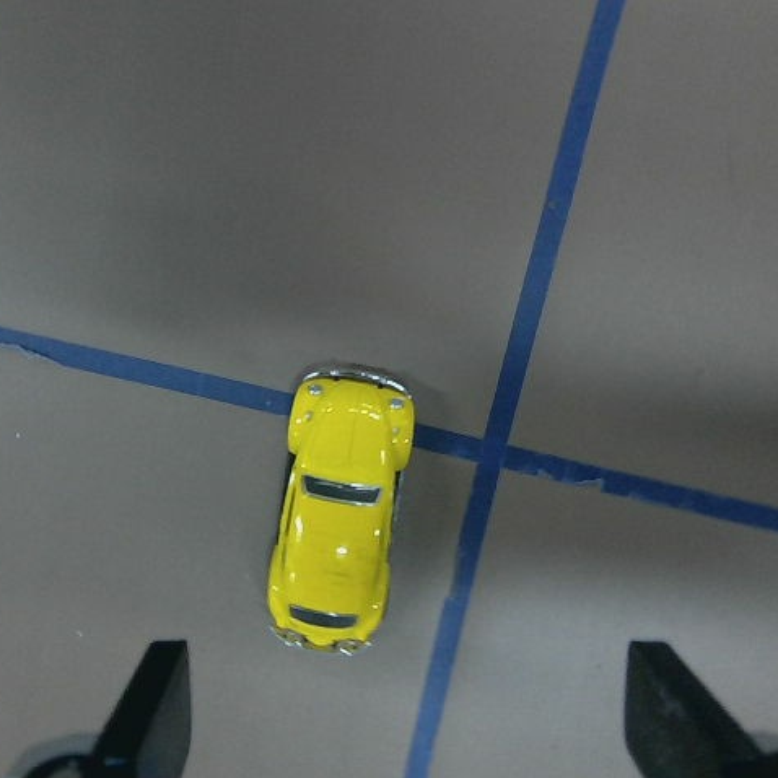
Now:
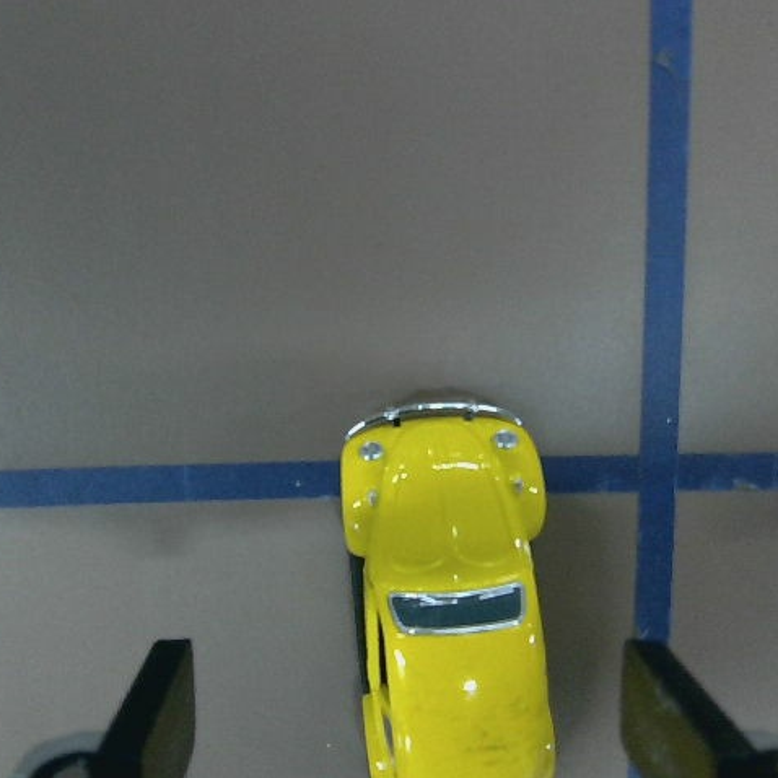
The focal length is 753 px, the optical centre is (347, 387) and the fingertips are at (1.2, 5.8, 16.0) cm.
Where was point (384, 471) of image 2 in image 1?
[319, 404]
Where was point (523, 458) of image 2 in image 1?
[404, 417]
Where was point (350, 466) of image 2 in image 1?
[300, 397]
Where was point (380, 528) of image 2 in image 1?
[308, 437]
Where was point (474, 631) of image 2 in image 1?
[346, 503]
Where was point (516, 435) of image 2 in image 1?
[404, 402]
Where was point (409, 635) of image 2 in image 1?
[308, 496]
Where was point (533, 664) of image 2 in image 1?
[376, 533]
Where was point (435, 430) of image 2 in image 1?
[357, 387]
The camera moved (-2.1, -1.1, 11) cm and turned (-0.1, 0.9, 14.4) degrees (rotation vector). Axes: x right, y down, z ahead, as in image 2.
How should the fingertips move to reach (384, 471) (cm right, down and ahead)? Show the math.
Match in image 1: (319, 404)
Lens distortion: small
With the camera's turn undone = (319, 404) rotated by (0.1, -0.9, -14.4) degrees = (312, 411)
Disparity in x = 312 − 384 = -72 px
Pixels from centre = 312 − 347 = -35 px
Depth = (focal length × move right − pixels from centre × move ahead) / disparity = (753 × (-2.1) − (-35) × 11) / (-72) = (-1581.3 − (-385)) / (-72) = -1196.3 / (-72) = 16.6 cm
Right of the camera = (x − centre x) × depth / focal length = (384 − 347) × 16.6 / 753 = 0.8 cm
Down from the camera = (y − centre y) × depth / focal length = (471 − 387) × 16.6 / 753 = 1.9 cm
Offset = (right, down, depth) − fingertips = (0.8, 1.9, 16.6) − (1.2, 5.8, 16.0) = (-0.4, -3.9, 0.6) cm
Between the fingers? no
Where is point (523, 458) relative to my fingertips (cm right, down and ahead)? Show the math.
Match in image 1: (404, 417)
Lens distortion: small
With the camera's turn undone = (404, 417) rotated by (0.1, -0.9, -14.4) degrees = (398, 402)
Disparity in x = 398 − 523 = -125 px
Pixels from centre = 398 − 347 = 51 px
Depth = (focal length × move right − pixels from centre × move ahead) / disparity = (753 × (-2.1) − 51 × 11) / (-125) = (-1581.3 − 561) / (-125) = -2142.3 / (-125) = 17.1 cm
Right of the camera = (x − centre x) × depth / focal length = (523 − 347) × 17.1 / 753 = 4.0 cm
Down from the camera = (y − centre y) × depth / focal length = (458 − 387) × 17.1 / 753 = 1.6 cm
Offset = (right, down, depth) − fingertips = (4.0, 1.6, 17.1) − (1.2, 5.8, 16.0) = (2.8, -4.2, 1.1) cm
Between the fingers? no
